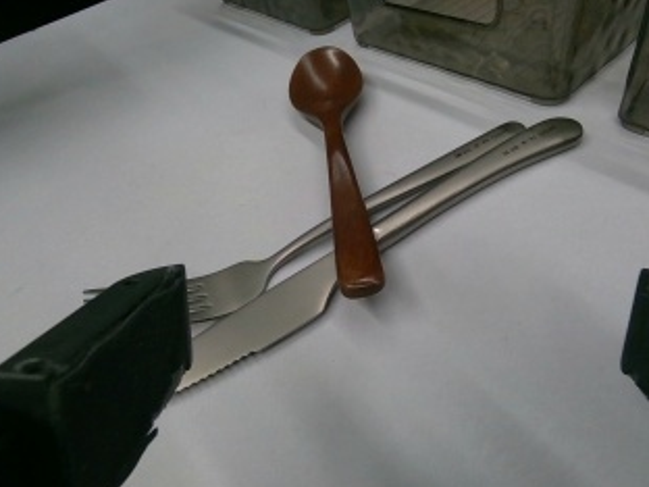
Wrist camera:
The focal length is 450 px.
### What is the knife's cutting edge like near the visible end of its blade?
Serrated, with small teeth

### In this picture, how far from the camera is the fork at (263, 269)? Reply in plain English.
It's roughly 183 mm from the lens.

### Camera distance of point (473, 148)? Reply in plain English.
That's 197 mm.

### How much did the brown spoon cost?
Can't tell from the photo

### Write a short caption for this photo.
Brown spoon resting across a metal fork and knife

